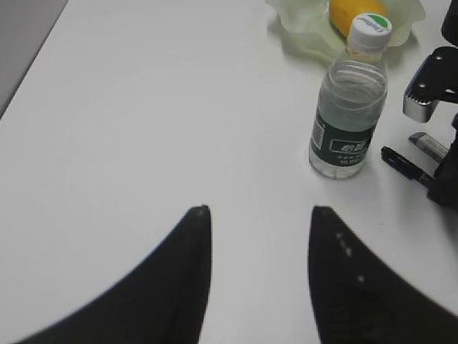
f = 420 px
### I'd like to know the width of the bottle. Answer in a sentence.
To grasp the bottle, the gripper must open about 53 millimetres.

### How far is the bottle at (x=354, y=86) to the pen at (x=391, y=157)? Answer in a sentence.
In the real scene, the bottle at (x=354, y=86) and the pen at (x=391, y=157) are separated by 131 millimetres, point to point.

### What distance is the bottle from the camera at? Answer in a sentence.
From where the picture was taken, the bottle is about 334 millimetres away.

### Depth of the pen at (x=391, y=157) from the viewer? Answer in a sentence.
The pen at (x=391, y=157) lies at roughly 430 millimetres from the camera.

